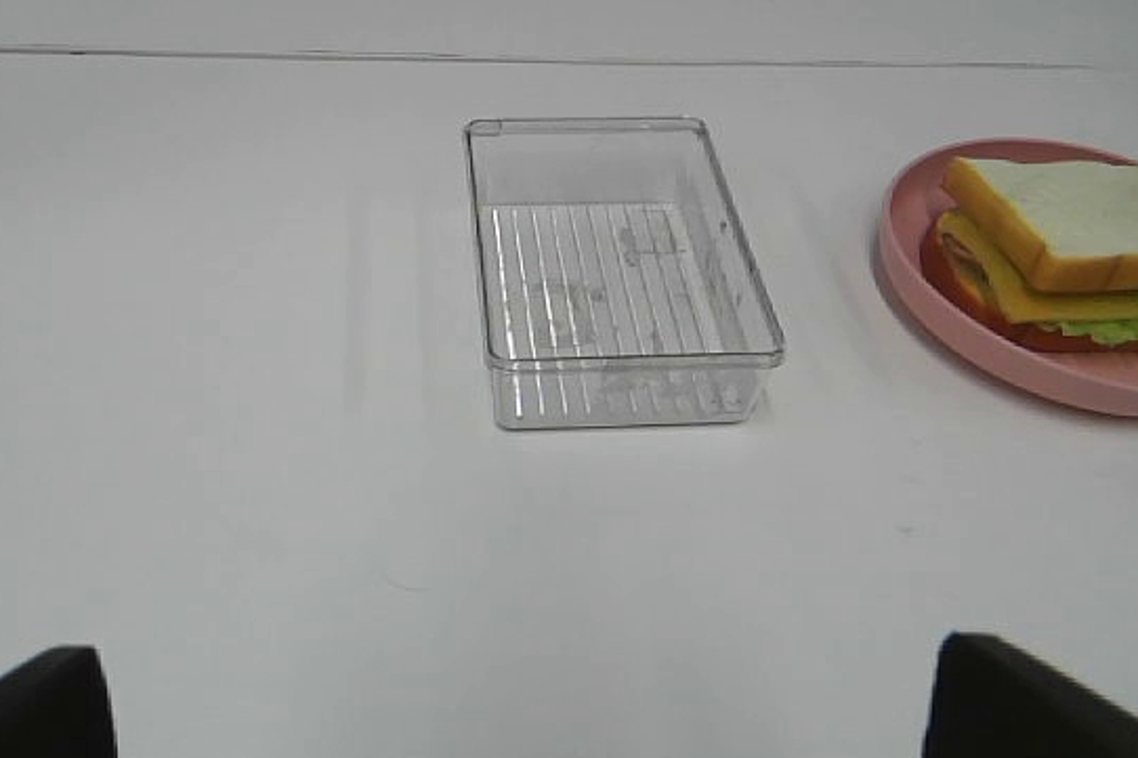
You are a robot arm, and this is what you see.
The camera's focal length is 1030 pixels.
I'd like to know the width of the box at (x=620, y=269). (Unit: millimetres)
Probably around 147 mm.
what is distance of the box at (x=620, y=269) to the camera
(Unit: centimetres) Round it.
It's 56 cm away.
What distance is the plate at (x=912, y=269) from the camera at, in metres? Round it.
Approximately 0.53 m.
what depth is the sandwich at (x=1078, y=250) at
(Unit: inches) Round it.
Looks like 19 in.
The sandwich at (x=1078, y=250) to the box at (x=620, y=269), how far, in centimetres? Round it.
My estimate is 22 cm.
